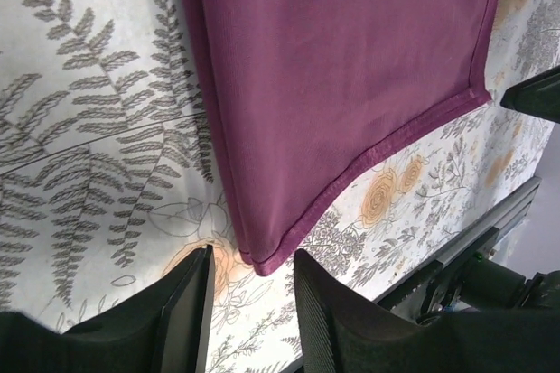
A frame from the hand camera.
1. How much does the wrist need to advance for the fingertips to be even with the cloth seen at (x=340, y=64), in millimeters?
79 millimeters
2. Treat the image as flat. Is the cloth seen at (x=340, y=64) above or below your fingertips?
above
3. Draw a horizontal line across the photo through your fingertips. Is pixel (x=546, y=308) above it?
no
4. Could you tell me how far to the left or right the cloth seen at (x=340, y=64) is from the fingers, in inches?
1.6 inches right
